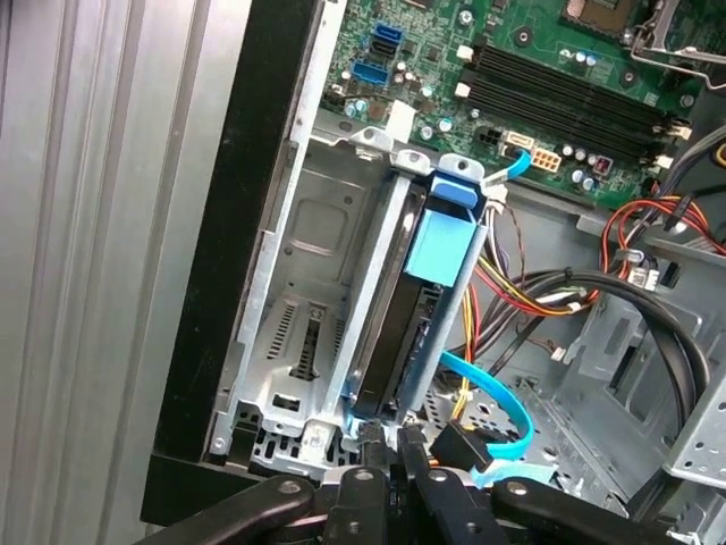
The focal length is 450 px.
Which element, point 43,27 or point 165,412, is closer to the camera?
point 165,412

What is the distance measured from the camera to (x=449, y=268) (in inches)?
6.95

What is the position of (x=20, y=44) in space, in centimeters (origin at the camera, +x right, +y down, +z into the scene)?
(-22.4, -15.3, 29.2)

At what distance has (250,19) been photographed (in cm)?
13.7

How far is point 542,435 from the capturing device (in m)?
0.29

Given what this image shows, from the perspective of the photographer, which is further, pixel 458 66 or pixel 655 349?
pixel 655 349

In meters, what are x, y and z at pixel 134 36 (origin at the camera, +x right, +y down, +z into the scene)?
(-0.151, -0.160, 0.294)

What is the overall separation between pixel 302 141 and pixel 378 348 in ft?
0.29

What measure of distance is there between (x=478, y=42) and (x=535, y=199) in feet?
0.38

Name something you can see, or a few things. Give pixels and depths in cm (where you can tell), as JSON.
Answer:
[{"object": "bright blue carrier rail", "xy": [445, 239], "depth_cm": 17.3}, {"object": "light blue data cable", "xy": [499, 397]}, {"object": "disk", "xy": [399, 329], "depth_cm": 18.7}]

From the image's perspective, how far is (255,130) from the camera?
5.71 inches

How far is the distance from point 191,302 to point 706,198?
360 millimetres

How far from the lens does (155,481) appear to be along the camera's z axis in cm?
17.8

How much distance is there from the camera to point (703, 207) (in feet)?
1.07

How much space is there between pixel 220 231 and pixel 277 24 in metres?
0.07

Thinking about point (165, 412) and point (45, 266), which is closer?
point (165, 412)

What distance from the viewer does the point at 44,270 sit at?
333 mm

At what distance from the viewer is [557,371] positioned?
35.8cm
